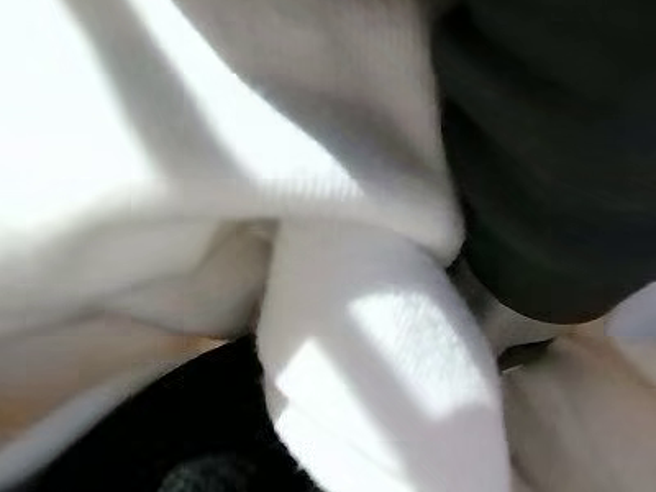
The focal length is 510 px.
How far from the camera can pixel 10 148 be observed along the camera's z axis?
0.084m

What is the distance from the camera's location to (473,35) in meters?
0.076

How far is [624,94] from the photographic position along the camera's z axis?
6.8 centimetres

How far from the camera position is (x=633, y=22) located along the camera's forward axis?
0.202 feet

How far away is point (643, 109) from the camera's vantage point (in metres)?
0.069

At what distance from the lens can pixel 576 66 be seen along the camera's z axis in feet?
0.225

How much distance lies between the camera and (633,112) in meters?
0.069

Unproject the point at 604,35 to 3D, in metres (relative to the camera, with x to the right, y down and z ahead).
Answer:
(0.034, -0.026, 0.064)

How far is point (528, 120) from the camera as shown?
0.242 feet

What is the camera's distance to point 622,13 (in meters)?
0.061

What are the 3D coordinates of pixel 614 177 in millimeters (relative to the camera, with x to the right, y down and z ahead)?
(42, -10, 74)

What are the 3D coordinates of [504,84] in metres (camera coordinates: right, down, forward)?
(0.026, -0.023, 0.074)
